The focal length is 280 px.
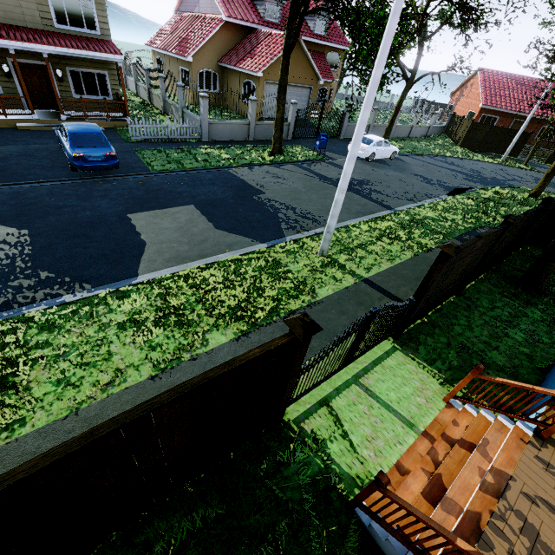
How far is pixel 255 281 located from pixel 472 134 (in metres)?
33.2

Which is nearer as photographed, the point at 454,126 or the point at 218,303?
the point at 218,303

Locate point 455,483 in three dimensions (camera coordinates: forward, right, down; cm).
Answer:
(383, 246, 284)

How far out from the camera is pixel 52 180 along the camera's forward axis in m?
10.5

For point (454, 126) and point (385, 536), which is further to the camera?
point (454, 126)

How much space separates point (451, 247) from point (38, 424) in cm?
738

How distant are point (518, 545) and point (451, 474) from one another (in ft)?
2.92

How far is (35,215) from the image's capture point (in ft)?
28.3

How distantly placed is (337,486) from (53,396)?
4742 mm

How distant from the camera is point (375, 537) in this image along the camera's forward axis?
360cm

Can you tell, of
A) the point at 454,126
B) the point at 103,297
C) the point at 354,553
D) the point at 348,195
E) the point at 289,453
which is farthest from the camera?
the point at 454,126

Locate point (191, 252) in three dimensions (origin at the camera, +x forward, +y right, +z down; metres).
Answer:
(8.37, -2.60, -0.75)

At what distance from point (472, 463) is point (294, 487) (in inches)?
103

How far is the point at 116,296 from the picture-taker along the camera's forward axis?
6512 mm

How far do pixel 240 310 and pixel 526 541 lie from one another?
18.4 feet

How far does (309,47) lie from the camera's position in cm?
2825

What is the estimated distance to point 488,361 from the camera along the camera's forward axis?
6473mm

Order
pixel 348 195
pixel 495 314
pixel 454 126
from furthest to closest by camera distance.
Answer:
pixel 454 126 > pixel 348 195 > pixel 495 314

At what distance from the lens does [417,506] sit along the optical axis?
368 cm

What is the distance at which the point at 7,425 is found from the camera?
416 centimetres

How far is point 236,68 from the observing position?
73.6ft

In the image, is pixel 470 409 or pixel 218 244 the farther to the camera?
pixel 218 244

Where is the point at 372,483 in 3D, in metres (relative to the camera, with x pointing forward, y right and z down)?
(3.35, 1.14, 2.48)
